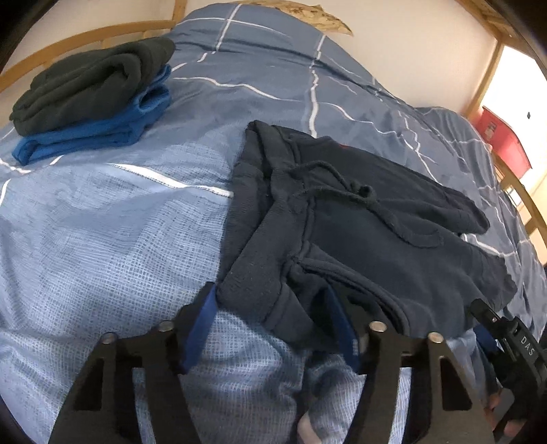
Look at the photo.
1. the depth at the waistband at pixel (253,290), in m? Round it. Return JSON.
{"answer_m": 0.10}
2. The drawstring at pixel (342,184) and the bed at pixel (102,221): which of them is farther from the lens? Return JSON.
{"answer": "drawstring"}
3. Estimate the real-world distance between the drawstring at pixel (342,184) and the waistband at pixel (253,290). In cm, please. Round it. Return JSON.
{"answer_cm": 11}
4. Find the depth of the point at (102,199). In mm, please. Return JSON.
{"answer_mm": 124}
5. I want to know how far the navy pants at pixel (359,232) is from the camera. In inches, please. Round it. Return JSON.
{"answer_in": 6}
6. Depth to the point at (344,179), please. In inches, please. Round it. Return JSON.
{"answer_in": 6}
